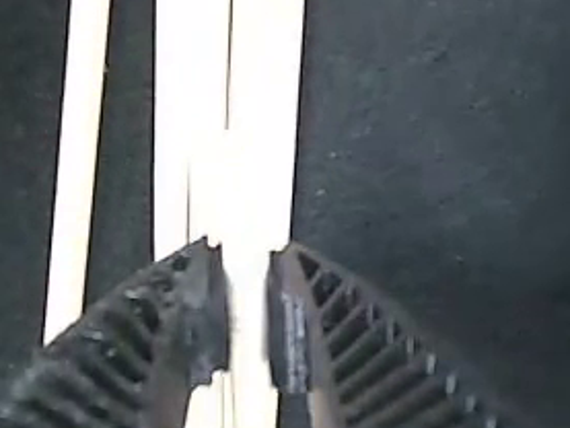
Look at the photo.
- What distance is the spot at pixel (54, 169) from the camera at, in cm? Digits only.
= 15.6
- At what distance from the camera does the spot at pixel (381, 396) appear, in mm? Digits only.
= 103
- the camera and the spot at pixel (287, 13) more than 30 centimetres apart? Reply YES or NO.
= NO.
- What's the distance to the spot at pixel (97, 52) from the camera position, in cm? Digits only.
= 14.9
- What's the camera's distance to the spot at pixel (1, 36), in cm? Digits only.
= 14.8
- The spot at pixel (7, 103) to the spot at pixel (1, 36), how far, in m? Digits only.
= 0.011
